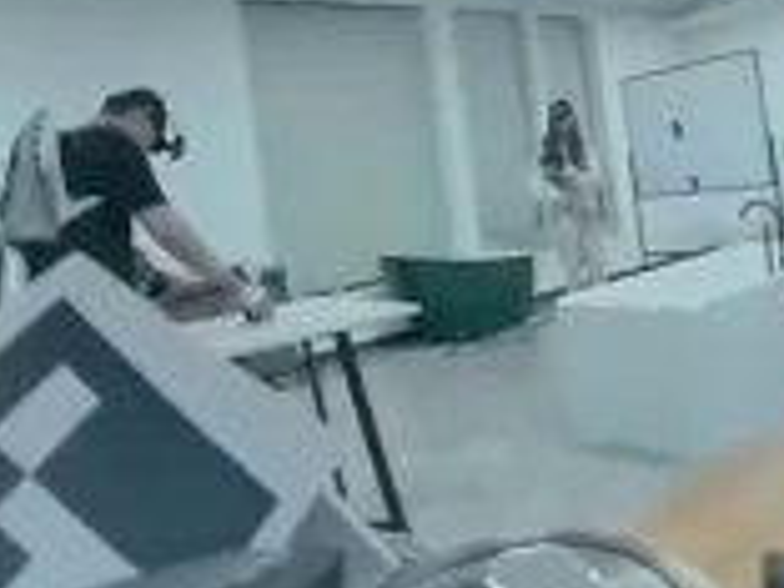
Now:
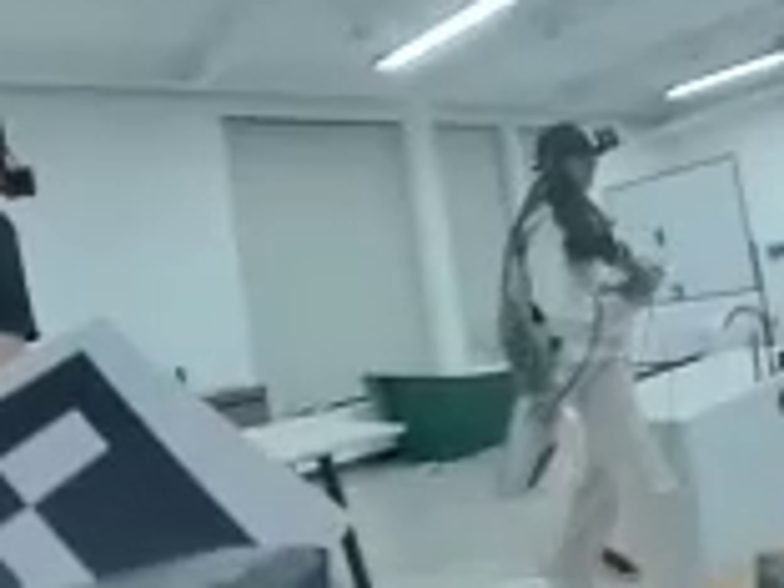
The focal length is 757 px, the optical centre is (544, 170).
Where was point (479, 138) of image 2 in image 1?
[498, 23]
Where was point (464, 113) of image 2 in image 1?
out of view
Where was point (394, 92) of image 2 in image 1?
out of view
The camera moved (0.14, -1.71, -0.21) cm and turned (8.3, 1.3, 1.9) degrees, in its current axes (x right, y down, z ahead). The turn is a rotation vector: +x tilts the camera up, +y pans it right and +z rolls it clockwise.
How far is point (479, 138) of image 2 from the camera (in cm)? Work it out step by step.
Match in image 1: (498, 23)
Lens distortion: small
Without the rotation = (498, 23) rotated by (-8.3, -1.3, -1.9) degrees = (479, 136)
Shift in y = 136 - 138 = -2 px, too small to triangulate
Estimated depth: about 526.8 cm
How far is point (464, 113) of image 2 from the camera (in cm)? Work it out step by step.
Match in image 1: out of view, so can't triangulate
Estimated depth: about 525.3 cm
